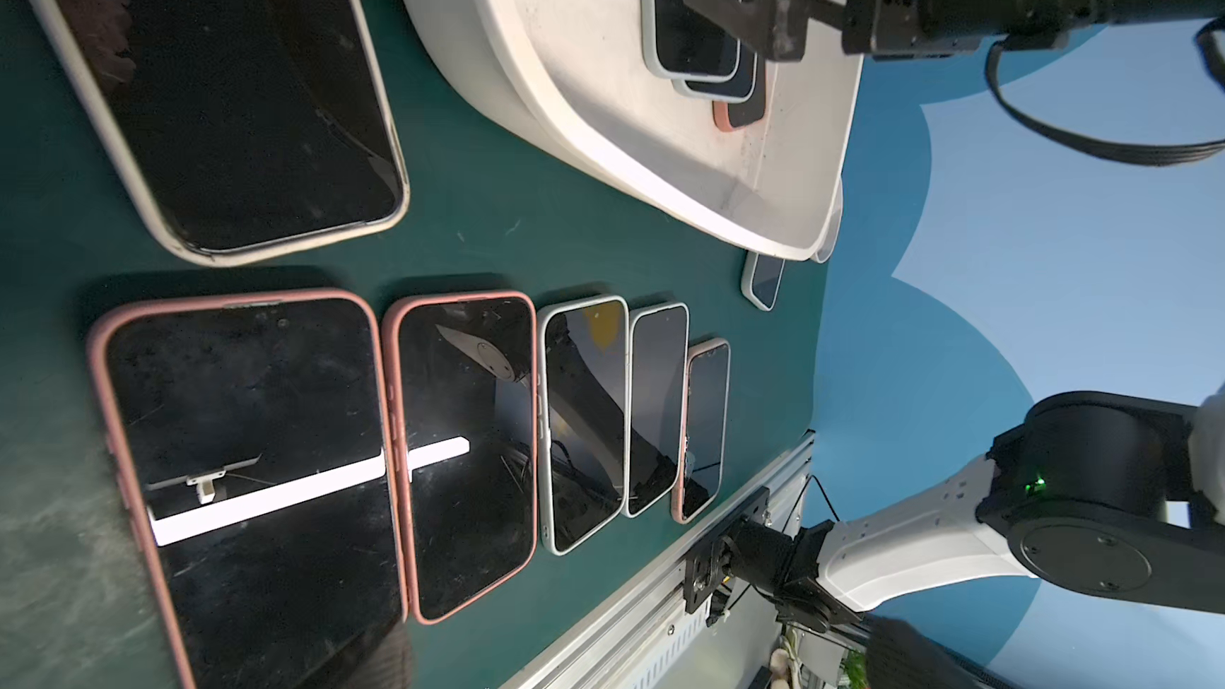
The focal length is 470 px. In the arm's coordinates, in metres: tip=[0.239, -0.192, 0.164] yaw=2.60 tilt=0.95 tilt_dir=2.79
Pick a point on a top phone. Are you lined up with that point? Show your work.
Top phone: at (195, 3)
Where the gripper would land if it went straight down: (326, 431)
Gap right in the picture ≈ -0.008 m
Gap up in the picture ≈ 0.124 m
Picture right, in the arm's axes = (cos(yaw), sin(yaw)) = (cos(2.60), sin(2.60)) = (-0.857, 0.516)
Picture up, in the arm's axes = (-sin(yaw), cos(yaw)) = (-0.516, -0.857)
Move = gap right * picture right + gap up * picture up = -0.008 * (-0.857, 0.516) + 0.124 * (-0.516, -0.857) = (-0.057, -0.110) m
Goal = tip + move = (0.239, -0.192) + (-0.057, -0.110) = (0.182, -0.302) m
Length of the move = sqrt((-0.057)^2 + (-0.110)^2) = 0.124 m
Lined up (within 0.02 m)? 0.124 >= 0.02, so no
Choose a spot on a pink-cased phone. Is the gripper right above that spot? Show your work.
Pink-cased phone: at (195, 304)
Where the gripper would land if it went straight down: (326, 431)
Gap right in the picture ≈ -0.025 m
Gap up in the picture ≈ 0.050 m
Picture right, in the arm's axes = (cos(yaw), sin(yaw)) = (cos(2.60), sin(2.60)) = (-0.857, 0.516)
Picture up, in the arm's axes = (-sin(yaw), cos(yaw)) = (-0.516, -0.857)
Move = gap right * picture right + gap up * picture up = -0.025 * (-0.857, 0.516) + 0.050 * (-0.516, -0.857) = (-0.004, -0.056) m
Goal = tip + move = (0.239, -0.192) + (-0.004, -0.056) = (0.235, -0.248) m
Length of the move = sqrt((-0.004)^2 + (-0.056)^2) = 0.056 m
Lined up (within 0.02 m)? 0.056 >= 0.02, so no
